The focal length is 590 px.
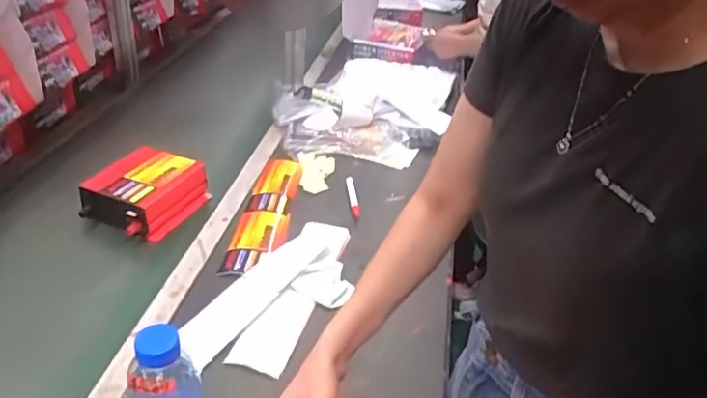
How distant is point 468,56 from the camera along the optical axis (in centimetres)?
144.8

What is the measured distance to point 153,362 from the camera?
526mm

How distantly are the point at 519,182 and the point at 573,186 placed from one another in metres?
0.06

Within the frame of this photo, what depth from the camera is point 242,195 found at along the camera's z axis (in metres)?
1.08

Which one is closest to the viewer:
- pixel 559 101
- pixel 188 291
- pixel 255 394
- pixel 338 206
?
pixel 559 101

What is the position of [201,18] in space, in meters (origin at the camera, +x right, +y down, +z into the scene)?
(-0.468, -0.554, 1.817)

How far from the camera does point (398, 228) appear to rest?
0.66 metres

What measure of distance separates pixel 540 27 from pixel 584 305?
23.3 centimetres

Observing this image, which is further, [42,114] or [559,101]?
[42,114]

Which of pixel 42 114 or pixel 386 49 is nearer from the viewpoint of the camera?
pixel 42 114

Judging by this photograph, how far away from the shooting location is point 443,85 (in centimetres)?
158.0

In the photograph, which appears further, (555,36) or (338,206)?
(338,206)

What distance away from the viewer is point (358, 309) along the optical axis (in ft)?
2.10

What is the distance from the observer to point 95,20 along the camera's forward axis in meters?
1.33

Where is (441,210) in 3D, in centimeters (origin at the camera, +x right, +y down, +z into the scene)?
(10.0, 1.3, 66.5)

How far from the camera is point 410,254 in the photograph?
0.66 meters

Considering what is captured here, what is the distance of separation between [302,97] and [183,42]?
521 mm

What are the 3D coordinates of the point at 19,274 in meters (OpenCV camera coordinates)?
(-0.509, 0.116, 0.900)

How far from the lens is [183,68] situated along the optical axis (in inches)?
68.56

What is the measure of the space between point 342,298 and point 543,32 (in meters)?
0.51

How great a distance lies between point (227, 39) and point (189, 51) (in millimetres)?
300

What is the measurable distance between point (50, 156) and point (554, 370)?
116.6 centimetres

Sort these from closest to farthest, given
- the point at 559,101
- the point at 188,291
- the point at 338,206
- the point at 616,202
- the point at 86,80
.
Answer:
the point at 616,202 < the point at 559,101 < the point at 188,291 < the point at 338,206 < the point at 86,80
